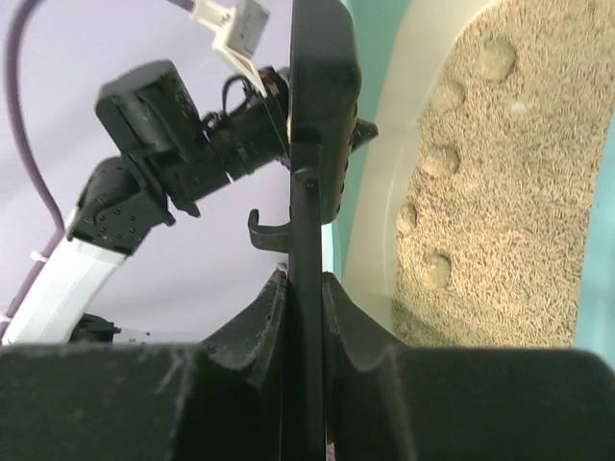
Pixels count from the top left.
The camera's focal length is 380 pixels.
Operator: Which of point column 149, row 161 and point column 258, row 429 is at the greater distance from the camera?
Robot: point column 149, row 161
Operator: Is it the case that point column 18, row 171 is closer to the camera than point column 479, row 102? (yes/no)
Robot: no
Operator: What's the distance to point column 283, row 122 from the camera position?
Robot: about 33.3 centimeters
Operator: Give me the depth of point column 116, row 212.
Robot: about 32.1 centimeters
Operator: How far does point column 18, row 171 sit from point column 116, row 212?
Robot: about 47.7 centimeters
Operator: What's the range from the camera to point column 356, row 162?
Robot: about 42.6 centimeters
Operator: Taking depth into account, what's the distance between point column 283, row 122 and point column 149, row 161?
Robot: about 12.1 centimeters
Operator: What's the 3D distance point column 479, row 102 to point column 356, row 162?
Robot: about 14.1 centimeters
